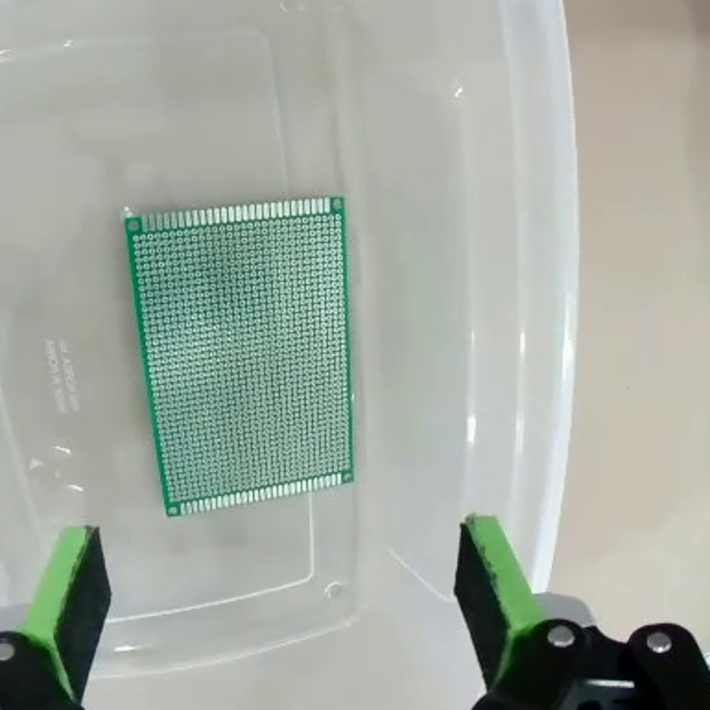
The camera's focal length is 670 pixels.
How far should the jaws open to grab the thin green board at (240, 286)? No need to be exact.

8 centimetres

